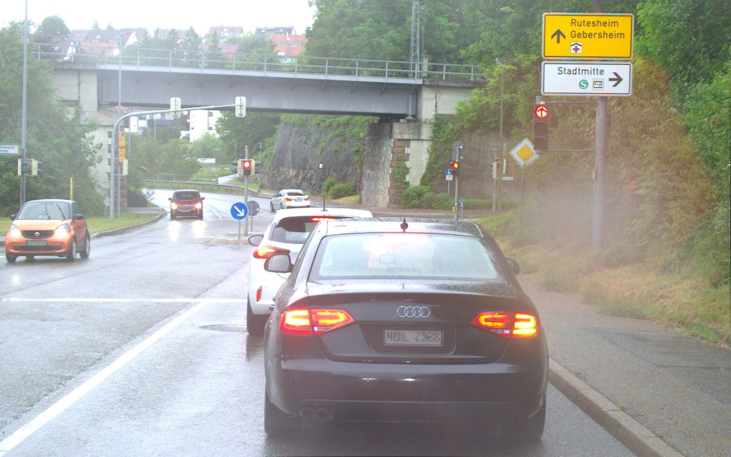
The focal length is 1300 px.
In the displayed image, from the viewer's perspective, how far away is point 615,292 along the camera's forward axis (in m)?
18.9

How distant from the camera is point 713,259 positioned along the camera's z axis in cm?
1868

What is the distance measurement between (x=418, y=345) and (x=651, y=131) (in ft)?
59.6

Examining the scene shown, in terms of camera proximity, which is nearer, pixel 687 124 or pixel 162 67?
pixel 687 124

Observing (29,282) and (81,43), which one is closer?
(29,282)

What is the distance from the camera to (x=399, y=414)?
740 cm

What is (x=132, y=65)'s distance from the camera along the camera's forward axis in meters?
78.2

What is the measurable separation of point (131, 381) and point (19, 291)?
11.4 metres

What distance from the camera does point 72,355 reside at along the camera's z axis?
1292cm

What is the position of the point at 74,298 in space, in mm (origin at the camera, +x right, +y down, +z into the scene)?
(-4407, 1125, 19880)

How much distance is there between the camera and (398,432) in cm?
740

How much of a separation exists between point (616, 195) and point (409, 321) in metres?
18.4

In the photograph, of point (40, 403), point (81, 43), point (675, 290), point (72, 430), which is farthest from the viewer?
point (81, 43)

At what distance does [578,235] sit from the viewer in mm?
28735

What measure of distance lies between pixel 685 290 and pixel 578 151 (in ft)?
37.2

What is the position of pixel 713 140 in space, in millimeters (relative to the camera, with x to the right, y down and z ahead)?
(5088, -1198, 18950)

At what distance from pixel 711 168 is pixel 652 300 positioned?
3164 millimetres

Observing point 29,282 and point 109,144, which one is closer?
point 29,282

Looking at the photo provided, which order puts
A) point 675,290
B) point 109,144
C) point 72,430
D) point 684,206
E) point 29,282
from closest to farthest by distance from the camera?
point 72,430
point 675,290
point 684,206
point 29,282
point 109,144

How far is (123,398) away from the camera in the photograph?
9884 millimetres

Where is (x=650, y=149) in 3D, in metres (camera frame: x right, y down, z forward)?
(5.59, -1.44, 25.38)

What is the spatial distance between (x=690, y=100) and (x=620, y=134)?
802 centimetres

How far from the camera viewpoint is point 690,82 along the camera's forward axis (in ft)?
74.8
